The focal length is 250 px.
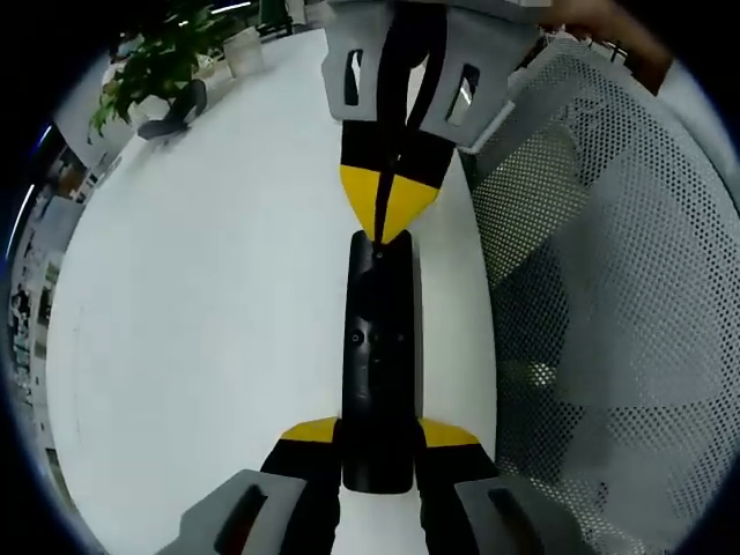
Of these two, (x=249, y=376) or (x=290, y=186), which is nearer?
(x=249, y=376)

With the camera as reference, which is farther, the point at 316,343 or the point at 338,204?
the point at 338,204

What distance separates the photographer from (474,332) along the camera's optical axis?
0.151 m

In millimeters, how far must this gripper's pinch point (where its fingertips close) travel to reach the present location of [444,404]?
47

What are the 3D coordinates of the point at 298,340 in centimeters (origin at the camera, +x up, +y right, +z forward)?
(-3.0, -5.4, 15.2)

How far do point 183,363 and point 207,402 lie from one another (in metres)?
0.041

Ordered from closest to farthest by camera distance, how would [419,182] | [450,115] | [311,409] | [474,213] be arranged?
[450,115]
[419,182]
[311,409]
[474,213]

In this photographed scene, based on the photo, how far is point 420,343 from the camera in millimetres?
136

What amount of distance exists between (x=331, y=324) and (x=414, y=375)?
0.209 feet

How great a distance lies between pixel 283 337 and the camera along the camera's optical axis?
6.04 inches

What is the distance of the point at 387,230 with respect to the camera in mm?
136

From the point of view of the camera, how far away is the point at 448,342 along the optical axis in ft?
0.490

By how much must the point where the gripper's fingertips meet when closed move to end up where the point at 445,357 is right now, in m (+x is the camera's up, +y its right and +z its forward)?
(0.011, 0.043, 0.023)

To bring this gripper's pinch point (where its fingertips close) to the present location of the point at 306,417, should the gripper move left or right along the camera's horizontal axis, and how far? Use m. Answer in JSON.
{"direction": "left", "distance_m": 0.045}

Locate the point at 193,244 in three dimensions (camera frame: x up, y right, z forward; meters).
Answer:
(0.048, -0.180, 0.180)

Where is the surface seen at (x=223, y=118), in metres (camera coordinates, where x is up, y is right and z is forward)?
(0.284, -0.256, 0.255)

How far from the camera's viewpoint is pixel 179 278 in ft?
0.557

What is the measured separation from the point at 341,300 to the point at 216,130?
1.144ft

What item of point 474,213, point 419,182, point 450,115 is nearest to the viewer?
point 450,115

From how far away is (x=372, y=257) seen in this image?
138 mm

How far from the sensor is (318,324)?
15.5 centimetres

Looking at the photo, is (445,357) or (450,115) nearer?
(450,115)

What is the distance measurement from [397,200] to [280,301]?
104 mm

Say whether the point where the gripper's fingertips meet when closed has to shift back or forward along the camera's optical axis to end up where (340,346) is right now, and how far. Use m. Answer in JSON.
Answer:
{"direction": "forward", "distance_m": 0.027}

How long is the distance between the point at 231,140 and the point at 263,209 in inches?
6.43

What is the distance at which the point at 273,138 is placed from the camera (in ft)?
0.716

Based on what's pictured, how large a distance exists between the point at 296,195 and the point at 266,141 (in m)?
0.113
